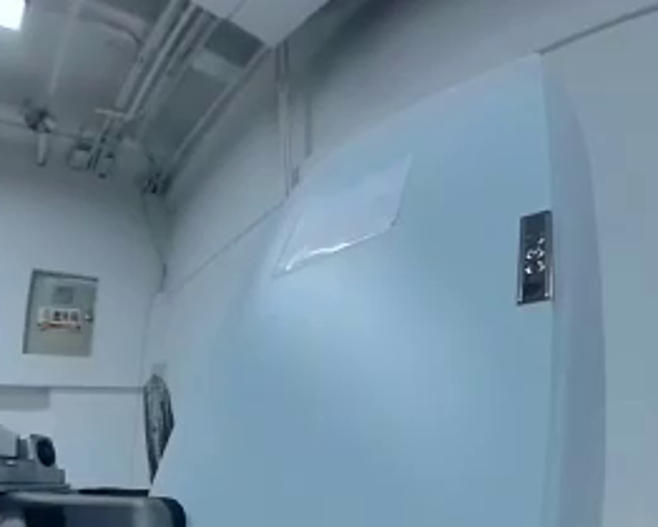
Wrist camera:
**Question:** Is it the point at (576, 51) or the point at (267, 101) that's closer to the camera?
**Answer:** the point at (576, 51)

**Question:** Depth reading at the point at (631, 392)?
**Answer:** 1.8 feet

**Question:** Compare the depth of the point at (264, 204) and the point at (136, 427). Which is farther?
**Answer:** the point at (136, 427)

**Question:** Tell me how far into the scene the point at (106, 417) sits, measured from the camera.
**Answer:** 7.8 feet

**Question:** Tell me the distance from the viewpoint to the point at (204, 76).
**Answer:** 7.7 feet

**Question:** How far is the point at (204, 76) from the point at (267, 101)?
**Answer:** 1.7 feet

